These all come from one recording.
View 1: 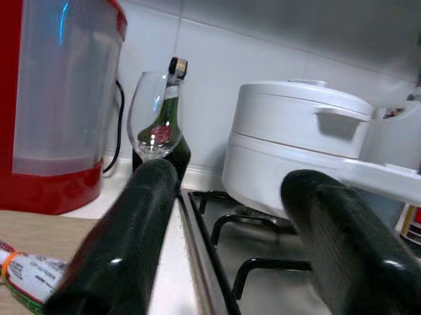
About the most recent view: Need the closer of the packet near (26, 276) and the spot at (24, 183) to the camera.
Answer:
The packet near (26, 276).
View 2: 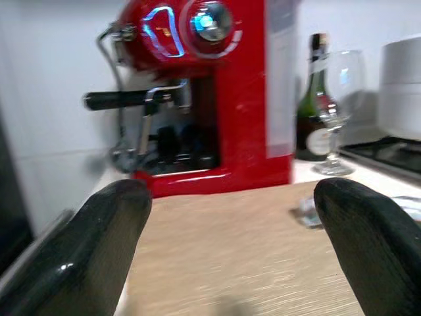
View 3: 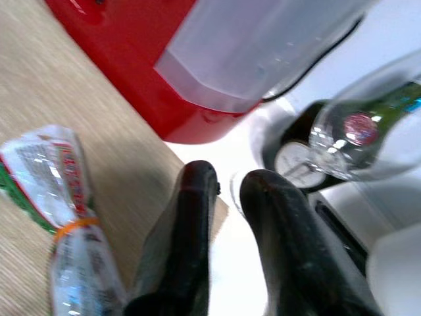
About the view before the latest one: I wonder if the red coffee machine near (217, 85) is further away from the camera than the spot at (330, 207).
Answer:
yep
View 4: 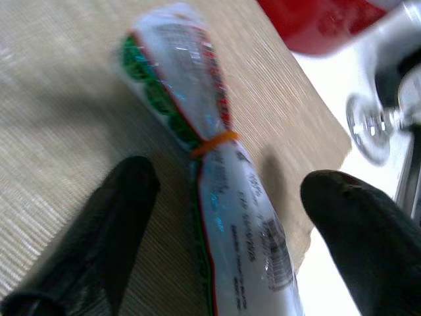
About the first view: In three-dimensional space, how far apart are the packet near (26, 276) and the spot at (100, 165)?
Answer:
The distance is about 22.8 cm.
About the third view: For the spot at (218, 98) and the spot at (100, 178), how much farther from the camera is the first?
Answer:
Something like 3.0 cm.
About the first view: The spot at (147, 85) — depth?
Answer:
Roughly 34.4 cm from the viewpoint.
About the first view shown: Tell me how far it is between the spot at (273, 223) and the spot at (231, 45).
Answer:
It comes to 36.3 cm.
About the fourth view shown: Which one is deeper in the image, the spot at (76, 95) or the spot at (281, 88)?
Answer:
The spot at (281, 88) is deeper.
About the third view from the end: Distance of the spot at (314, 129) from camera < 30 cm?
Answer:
nope
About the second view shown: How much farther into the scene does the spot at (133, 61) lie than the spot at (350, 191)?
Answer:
by 28.3 cm
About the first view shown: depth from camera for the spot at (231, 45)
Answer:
The spot at (231, 45) sits about 53.4 cm away.
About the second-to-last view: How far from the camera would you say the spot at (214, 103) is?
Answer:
The depth is 21.3 cm.
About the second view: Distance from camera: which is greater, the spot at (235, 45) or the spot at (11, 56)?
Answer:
The farther one is the spot at (11, 56).
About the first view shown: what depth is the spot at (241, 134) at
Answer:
It's 37.1 cm away.
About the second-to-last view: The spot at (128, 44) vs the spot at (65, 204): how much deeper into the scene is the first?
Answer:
About 6.1 cm.
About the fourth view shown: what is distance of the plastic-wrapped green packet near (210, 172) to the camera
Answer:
I'd say 9.3 cm.
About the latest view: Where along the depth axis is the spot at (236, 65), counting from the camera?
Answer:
Its depth is about 14.6 cm.
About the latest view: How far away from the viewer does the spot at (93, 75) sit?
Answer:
It's roughly 10.0 cm from the lens.
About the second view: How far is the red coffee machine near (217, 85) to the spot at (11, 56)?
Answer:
About 41.3 cm, straight-line.
